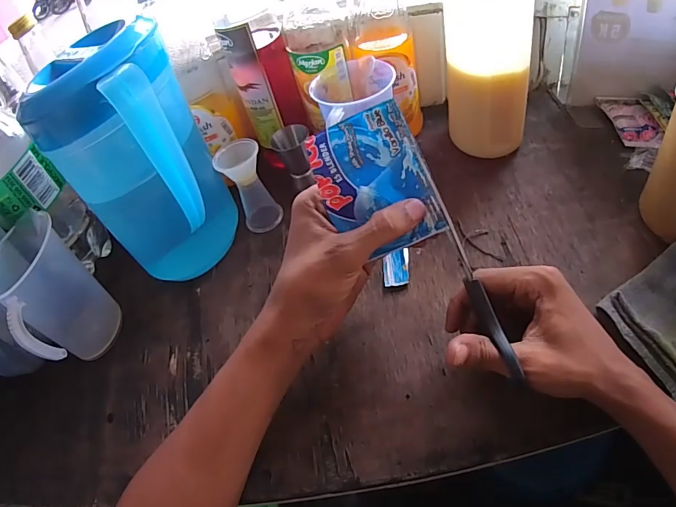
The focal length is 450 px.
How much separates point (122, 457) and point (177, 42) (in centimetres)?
38.8

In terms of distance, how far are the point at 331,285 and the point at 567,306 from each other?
150 mm

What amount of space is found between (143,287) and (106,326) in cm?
5.7

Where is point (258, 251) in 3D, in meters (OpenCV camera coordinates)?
(-0.078, -0.002, 0.435)

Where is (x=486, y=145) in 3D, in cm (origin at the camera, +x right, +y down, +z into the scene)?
(14.4, -11.1, 42.1)

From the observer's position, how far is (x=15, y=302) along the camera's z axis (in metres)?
0.30

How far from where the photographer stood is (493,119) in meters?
0.40

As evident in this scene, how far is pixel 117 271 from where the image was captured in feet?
1.53

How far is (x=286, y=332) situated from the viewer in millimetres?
287

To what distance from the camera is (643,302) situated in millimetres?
304

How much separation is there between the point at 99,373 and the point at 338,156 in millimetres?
314

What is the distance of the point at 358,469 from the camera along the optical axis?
0.29 meters

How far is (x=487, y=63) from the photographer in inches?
14.22

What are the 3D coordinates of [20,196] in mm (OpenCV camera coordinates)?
(-314, -65, 358)

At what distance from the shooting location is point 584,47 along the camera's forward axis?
15.85 inches

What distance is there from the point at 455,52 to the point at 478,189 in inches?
5.37

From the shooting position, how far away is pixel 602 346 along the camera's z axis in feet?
0.81
